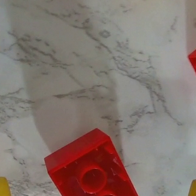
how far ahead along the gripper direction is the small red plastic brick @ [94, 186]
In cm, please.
1.4 cm.

